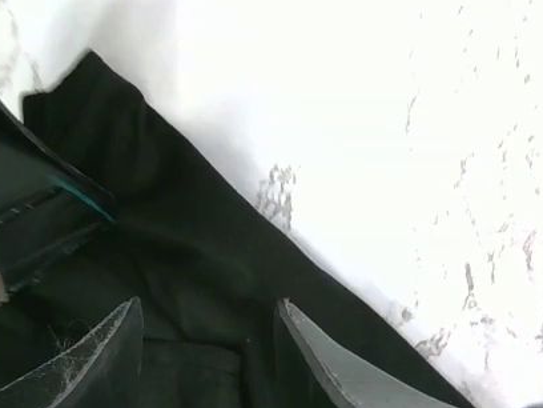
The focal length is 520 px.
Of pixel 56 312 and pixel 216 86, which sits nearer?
pixel 56 312

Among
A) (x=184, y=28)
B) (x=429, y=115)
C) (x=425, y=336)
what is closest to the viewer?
(x=425, y=336)

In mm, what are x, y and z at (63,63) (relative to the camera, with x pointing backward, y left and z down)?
(-255, 104, -70)

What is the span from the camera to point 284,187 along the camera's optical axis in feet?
0.739

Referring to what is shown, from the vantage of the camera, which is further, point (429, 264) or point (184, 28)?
point (184, 28)

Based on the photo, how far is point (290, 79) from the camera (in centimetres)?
23.6

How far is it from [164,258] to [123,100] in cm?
7.4

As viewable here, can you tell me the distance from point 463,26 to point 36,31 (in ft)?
0.666

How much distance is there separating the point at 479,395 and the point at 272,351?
78 mm

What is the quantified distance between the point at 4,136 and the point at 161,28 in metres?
0.109

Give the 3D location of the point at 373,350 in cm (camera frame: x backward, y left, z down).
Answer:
(-19.9, -3.8, 5.5)

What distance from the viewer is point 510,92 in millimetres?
222

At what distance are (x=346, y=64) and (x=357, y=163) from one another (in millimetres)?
45

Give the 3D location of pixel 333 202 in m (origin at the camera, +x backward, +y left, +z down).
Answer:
(-0.221, -0.025, -0.001)

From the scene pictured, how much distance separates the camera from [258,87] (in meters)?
0.237

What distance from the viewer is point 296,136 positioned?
23.0 centimetres

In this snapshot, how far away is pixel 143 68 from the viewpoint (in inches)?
9.76

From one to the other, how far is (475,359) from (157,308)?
0.127m

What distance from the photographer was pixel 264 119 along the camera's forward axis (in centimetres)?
23.3

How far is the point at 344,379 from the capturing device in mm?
91

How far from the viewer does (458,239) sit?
21.1 cm

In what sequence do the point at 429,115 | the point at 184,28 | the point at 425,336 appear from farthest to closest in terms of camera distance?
the point at 184,28 → the point at 429,115 → the point at 425,336
